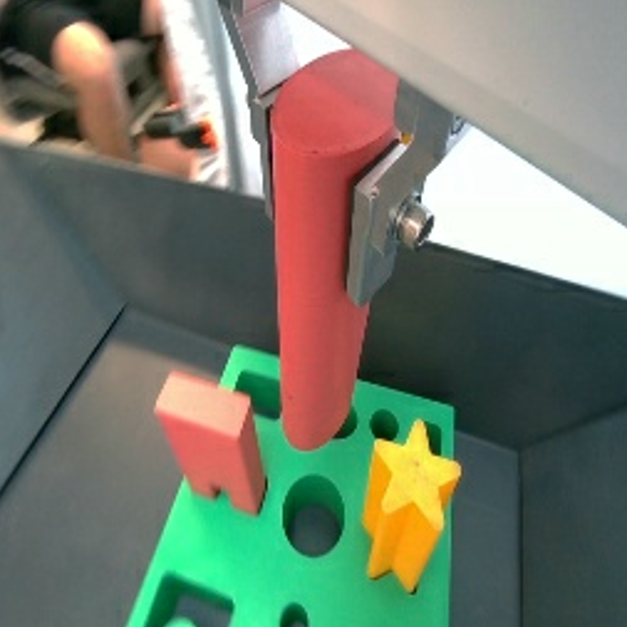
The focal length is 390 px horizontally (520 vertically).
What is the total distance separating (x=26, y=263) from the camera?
1.451 ft

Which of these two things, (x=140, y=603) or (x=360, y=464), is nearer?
(x=140, y=603)

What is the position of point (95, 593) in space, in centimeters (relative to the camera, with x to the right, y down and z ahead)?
(-19.5, 18.8, 33.9)

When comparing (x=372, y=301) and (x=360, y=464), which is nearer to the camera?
(x=360, y=464)

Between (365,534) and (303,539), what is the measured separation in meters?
0.071

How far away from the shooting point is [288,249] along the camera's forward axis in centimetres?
14.5

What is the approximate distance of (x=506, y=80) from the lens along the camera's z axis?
6.6 centimetres

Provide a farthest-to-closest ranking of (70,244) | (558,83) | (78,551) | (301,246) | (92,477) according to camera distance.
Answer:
(70,244), (92,477), (78,551), (301,246), (558,83)

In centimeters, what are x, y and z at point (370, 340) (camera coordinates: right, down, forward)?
(6.0, 2.2, 41.0)

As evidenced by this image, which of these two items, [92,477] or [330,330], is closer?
[330,330]

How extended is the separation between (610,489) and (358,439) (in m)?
0.208

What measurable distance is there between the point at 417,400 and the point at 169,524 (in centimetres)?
24.0

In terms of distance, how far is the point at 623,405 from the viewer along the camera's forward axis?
13.47 inches

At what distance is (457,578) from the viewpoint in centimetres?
34.4

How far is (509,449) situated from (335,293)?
337 millimetres

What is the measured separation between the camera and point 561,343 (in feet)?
1.117

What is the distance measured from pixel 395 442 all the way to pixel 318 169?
27.8 cm

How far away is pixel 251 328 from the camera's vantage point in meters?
0.453

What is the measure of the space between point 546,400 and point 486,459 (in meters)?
0.074

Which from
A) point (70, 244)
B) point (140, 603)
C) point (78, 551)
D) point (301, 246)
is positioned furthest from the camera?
point (70, 244)

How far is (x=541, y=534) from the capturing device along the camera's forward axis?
345 mm

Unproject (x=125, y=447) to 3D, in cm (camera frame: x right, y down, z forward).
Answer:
(-20.2, 10.8, 41.0)

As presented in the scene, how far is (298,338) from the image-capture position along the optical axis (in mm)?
173
